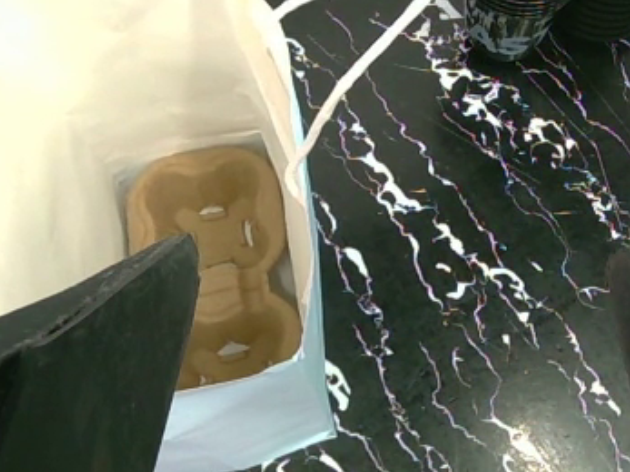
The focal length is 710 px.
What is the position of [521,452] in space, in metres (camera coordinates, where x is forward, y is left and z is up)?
(0.475, -0.140, -0.146)

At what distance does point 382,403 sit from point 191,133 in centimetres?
22.7

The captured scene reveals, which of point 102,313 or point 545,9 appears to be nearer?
point 102,313

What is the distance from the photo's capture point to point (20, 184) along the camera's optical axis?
0.368 metres

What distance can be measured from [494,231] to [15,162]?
1.071 feet

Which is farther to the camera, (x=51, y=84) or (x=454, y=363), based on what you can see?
(x=454, y=363)

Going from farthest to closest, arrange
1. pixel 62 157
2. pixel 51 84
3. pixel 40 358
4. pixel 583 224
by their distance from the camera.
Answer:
pixel 583 224
pixel 62 157
pixel 51 84
pixel 40 358

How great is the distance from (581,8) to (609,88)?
73mm

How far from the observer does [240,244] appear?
1.755 ft

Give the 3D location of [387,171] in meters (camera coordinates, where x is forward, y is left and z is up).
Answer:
(0.552, -0.057, 0.051)

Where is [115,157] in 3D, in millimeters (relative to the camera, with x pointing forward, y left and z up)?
(498, 133, 55)

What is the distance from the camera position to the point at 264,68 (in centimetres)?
31.2

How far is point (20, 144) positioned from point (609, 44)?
46.1 centimetres

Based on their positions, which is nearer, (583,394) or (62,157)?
(62,157)

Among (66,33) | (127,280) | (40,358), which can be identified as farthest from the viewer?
(66,33)

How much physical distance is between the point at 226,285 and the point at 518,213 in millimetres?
223

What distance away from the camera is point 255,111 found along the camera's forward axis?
48.6cm

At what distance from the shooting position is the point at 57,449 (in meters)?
0.098

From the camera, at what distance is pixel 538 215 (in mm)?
528

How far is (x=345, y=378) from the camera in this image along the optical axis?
0.503 m

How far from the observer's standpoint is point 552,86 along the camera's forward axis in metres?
0.564

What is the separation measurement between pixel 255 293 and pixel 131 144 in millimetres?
130

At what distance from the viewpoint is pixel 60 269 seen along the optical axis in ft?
1.317
